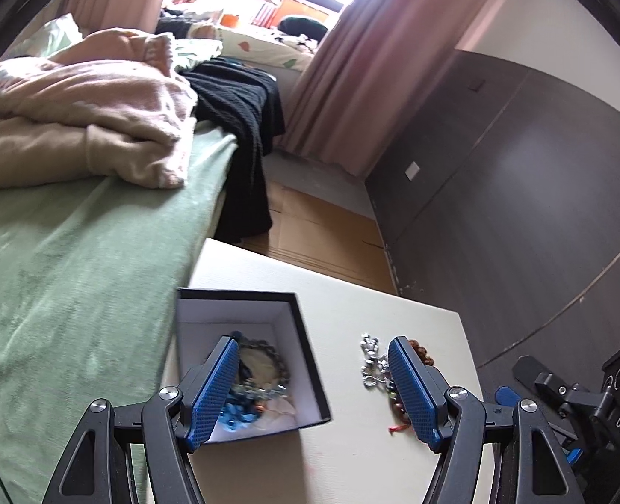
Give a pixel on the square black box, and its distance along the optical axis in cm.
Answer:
[306, 359], 19.1 cm

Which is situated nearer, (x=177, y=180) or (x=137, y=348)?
(x=137, y=348)

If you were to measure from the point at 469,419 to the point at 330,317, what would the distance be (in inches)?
9.51

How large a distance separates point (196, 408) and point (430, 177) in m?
1.24

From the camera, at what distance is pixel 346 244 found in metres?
1.16

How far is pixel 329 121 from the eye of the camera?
1.36 metres

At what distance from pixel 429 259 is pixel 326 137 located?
3.014 feet

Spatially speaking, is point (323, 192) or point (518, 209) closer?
point (518, 209)

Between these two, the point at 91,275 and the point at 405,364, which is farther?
the point at 91,275

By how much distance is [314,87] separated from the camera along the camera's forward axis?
119.4 centimetres

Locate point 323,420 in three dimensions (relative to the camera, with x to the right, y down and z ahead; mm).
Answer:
(9, 116, 155)

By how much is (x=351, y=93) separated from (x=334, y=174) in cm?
51.9

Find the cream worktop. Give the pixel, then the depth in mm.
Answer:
[353, 466], 180 mm

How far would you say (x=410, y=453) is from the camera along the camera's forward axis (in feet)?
0.68

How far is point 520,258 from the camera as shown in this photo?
58.5cm

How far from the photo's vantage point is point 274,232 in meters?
1.01

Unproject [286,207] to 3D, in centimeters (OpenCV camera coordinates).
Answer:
(-10.5, -19.9, 115.8)

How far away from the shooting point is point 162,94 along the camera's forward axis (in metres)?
0.32

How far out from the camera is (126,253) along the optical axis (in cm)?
22.8
